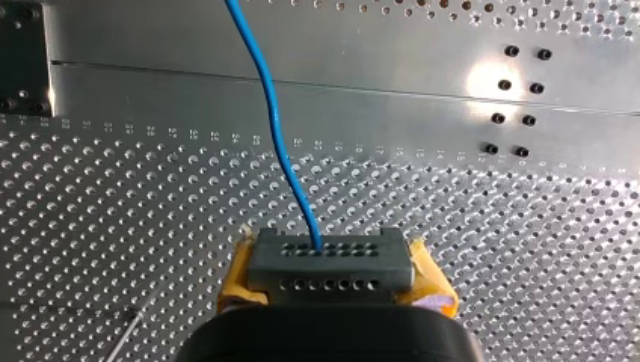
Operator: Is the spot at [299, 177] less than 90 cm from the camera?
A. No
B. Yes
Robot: B
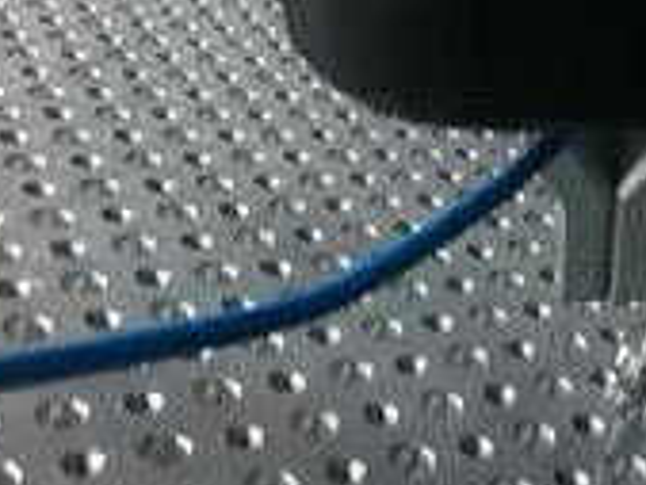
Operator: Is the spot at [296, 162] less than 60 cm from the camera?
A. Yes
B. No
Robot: A
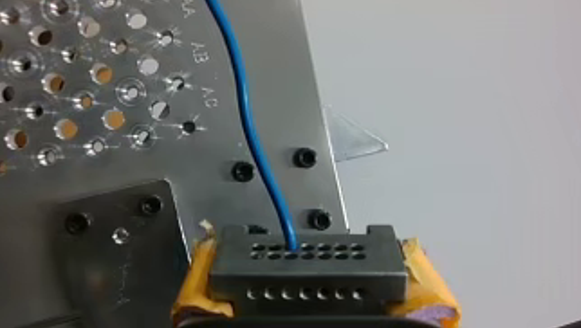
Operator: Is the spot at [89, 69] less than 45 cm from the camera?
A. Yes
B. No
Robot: A
